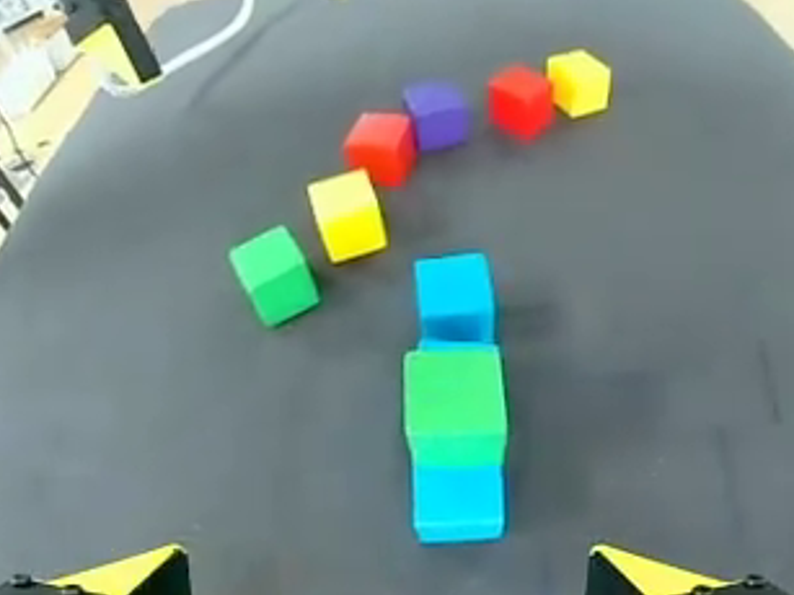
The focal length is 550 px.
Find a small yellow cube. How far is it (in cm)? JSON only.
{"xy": [342, 200], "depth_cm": 25.5}
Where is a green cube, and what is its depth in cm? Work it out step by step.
Pixel: (272, 267)
Endpoints: (256, 236), (294, 313)
Size in pixels = sqrt((294 - 256)^2 + (313 - 236)^2) = 86 px
True size: about 4.1 cm
Distance from the camera = focal length * true size / size in pixels = 550 * 4.1 / 86 = 26.2 cm
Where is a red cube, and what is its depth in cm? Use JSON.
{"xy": [381, 143], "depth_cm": 27.5}
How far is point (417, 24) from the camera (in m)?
0.401
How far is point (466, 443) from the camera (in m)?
0.163
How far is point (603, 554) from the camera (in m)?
0.096
